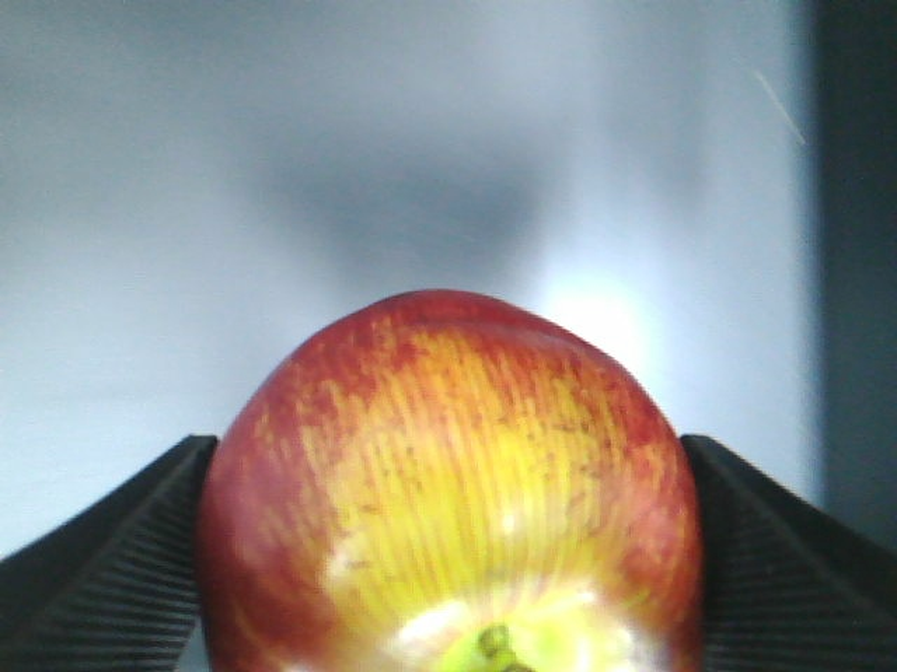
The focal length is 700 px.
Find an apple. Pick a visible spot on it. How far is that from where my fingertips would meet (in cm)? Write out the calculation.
Where the fingertips would meet: at (452, 491), depth ~ 12.0 cm
Apple: at (450, 490), depth ~ 8.3 cm
Ahead = object depth - fingertip depth = 8.3 - 12.0 = -3.7 cm
Right of the fingertips ~ 0.0 cm
Down from the fingertips ~ -0.9 cm
Distance = sqrt(ahead**2 + right**2 + down**2) = sqrt((-3.7)**2 + 0.0**2 + (-0.9)**2) = 3.8 cm
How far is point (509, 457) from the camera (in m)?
0.09
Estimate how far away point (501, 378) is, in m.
0.09
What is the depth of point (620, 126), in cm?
20.4
